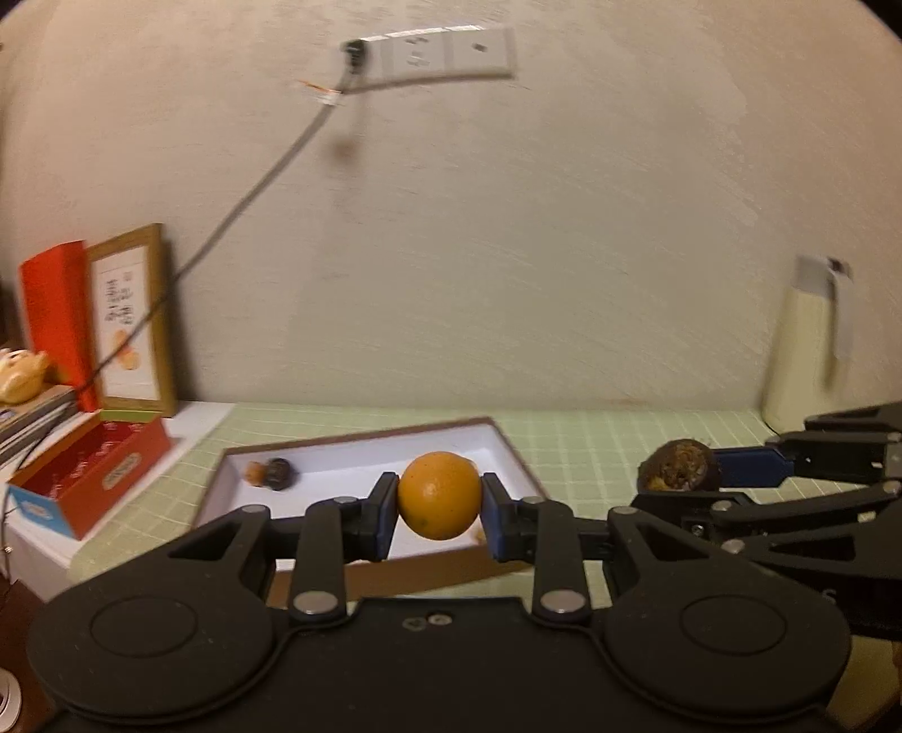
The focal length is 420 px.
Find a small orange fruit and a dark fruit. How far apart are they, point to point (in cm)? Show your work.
Small orange fruit: at (440, 503), depth ≈ 13.3 cm
Dark fruit: at (279, 472), depth ≈ 44.4 cm
Gap in the image plane ≈ 19.5 cm
Depth gap = 44.4 − 13.3 = 31.1 cm
Straight-line distance = √(gap in the image plane² + depth gap²) = √(19.5² + 31.1²) = 36.7 cm
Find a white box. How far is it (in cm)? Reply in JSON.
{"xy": [361, 460], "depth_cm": 49.0}
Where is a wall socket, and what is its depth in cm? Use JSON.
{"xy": [445, 54], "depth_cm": 45.3}
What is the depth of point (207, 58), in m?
0.480
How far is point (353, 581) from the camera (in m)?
0.291
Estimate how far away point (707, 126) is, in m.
0.435
